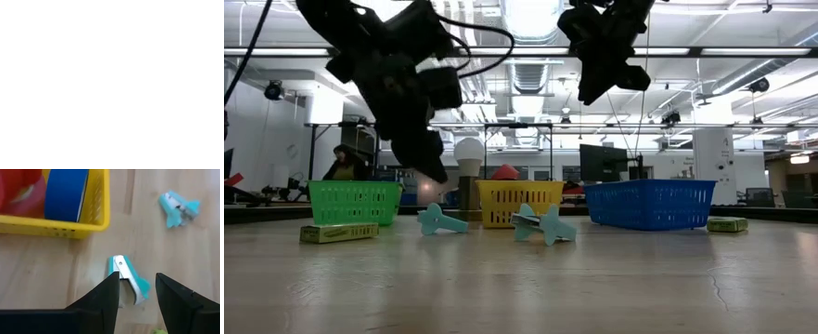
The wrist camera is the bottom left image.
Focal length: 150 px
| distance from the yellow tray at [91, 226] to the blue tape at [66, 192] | 0.03 meters |
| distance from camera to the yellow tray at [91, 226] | 0.11 meters |
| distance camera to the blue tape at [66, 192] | 0.11 meters |
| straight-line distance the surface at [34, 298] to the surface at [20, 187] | 0.10 meters |
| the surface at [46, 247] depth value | 0.16 meters |
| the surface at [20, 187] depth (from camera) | 0.13 meters |
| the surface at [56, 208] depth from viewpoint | 0.12 meters |
